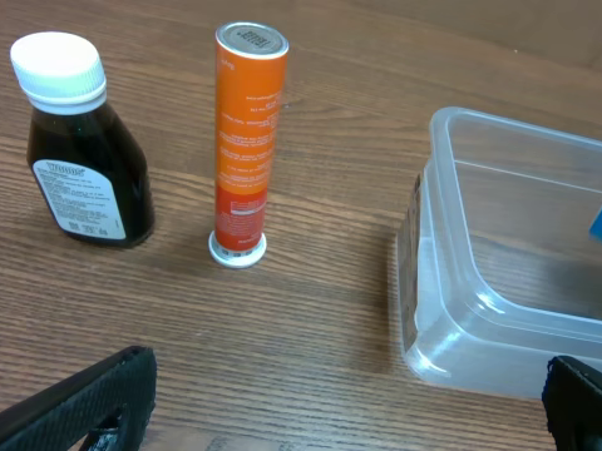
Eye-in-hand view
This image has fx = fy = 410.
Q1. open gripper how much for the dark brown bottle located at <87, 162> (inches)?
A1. around 1.8in

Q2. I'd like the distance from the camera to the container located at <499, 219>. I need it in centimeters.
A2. around 28.9cm

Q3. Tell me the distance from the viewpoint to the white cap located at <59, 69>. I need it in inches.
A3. around 6.1in

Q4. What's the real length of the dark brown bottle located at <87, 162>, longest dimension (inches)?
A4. around 4.3in

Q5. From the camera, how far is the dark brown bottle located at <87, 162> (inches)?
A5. around 7.2in

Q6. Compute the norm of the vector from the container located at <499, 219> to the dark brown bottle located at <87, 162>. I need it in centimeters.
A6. around 25.1cm

